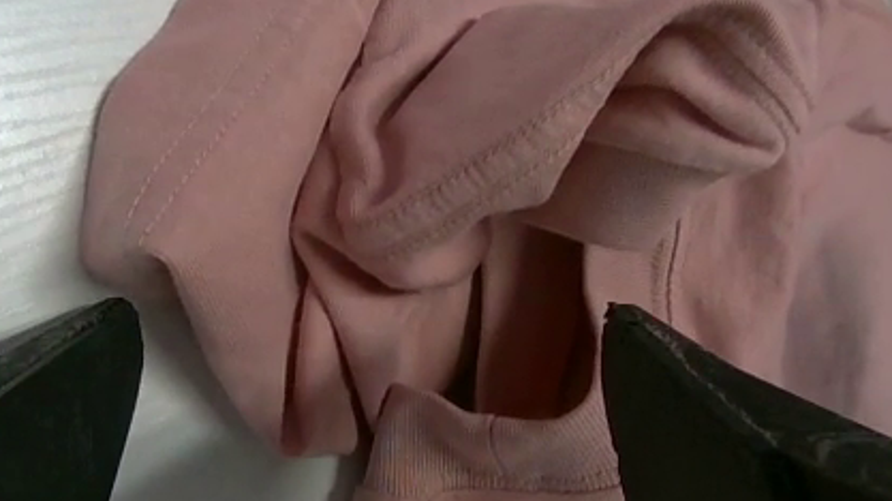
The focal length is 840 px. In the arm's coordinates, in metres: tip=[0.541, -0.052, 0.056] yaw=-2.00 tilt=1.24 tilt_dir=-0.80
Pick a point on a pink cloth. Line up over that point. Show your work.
Pink cloth: pixel (416, 133)
Going straight down, the gripper lands at: (280, 327)
Offset right in the image ≈ 0.014 m
Offset up in the image ≈ 0.037 m
Image right, in the arm's axes = (cos(yaw), sin(yaw)) = (cos(-2.00), sin(-2.00)) = (-0.416, -0.909)
Image up, in the arm's axes = (-sin(yaw), cos(yaw)) = (0.909, -0.416)
Move = offset right × image right + offset up × image up = 0.014 × (-0.416, -0.909) + 0.037 × (0.909, -0.416) = (0.028, -0.028) m
Target = tip + move = (0.541, -0.052) + (0.028, -0.028) = (0.569, -0.080) m
Length of the move = √(0.028² + (-0.028)²) = 0.040 m
Lined up before moving (within 0.02 m)? 0.040 ≥ 0.02, so no
